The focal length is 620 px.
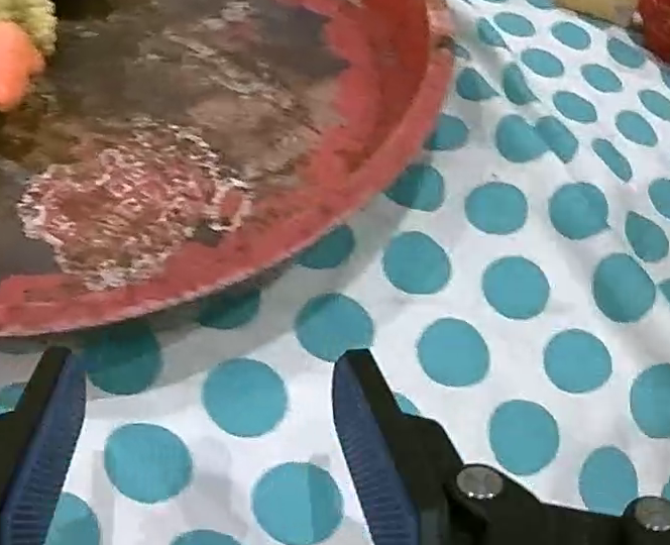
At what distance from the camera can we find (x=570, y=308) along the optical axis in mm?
208

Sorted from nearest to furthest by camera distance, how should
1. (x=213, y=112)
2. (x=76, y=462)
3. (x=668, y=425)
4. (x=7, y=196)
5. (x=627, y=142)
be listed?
1. (x=76, y=462)
2. (x=668, y=425)
3. (x=7, y=196)
4. (x=213, y=112)
5. (x=627, y=142)

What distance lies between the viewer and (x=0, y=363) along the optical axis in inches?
6.68

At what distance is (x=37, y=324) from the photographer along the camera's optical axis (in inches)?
5.41

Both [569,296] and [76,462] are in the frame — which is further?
[569,296]

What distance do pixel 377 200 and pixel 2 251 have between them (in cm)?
13.6

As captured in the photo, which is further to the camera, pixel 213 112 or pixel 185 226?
pixel 213 112

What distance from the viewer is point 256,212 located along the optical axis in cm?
21.6

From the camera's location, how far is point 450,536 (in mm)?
78

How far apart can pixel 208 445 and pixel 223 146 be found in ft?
0.39

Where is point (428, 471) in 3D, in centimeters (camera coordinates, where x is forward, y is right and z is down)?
(8.7, 1.4, 2.9)

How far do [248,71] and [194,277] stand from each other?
14.1cm

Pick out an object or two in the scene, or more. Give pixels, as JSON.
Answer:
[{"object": "red tray", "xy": [379, 145]}]

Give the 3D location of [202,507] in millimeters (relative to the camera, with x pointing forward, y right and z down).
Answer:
(157, -33, 64)

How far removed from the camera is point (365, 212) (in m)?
0.22

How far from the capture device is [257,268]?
0.16m

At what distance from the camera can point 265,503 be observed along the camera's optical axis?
16.1cm

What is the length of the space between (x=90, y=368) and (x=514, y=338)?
135mm
